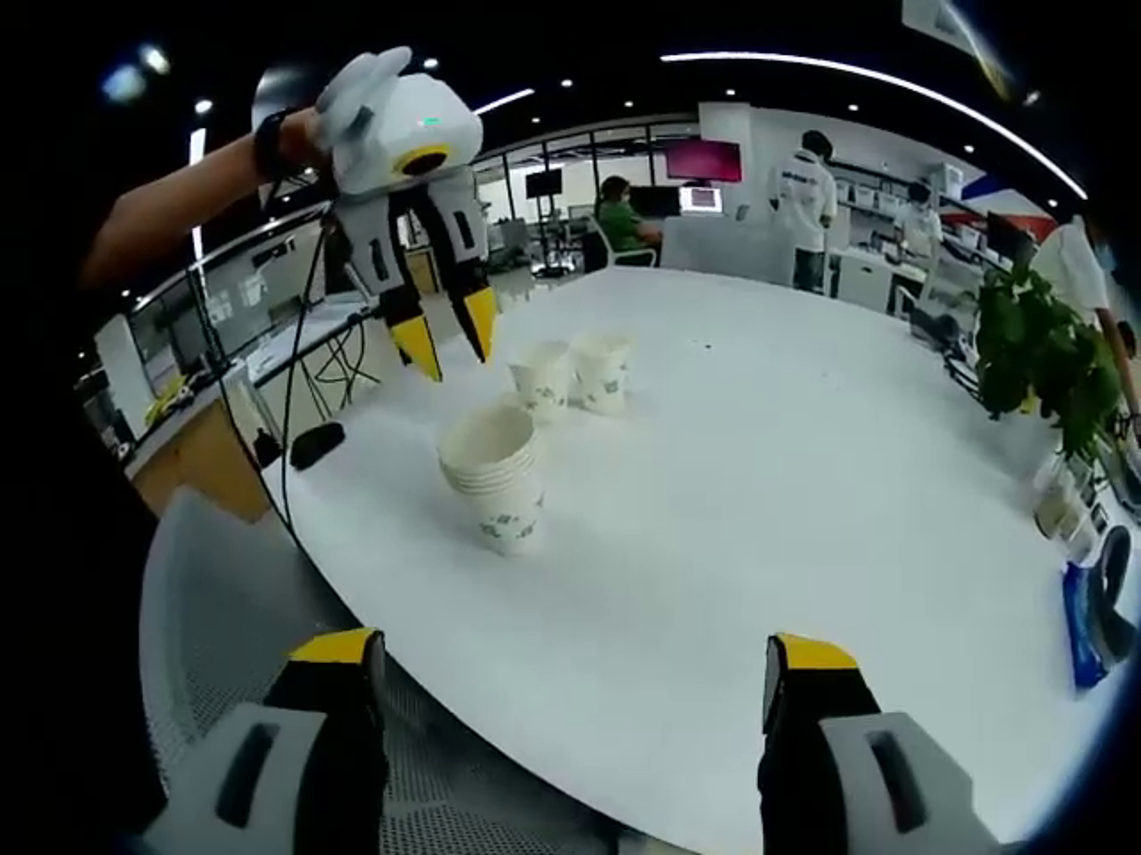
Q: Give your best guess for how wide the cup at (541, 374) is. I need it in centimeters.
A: Around 6.0 centimeters across.
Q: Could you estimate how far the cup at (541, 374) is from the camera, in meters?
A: That's 0.401 meters.
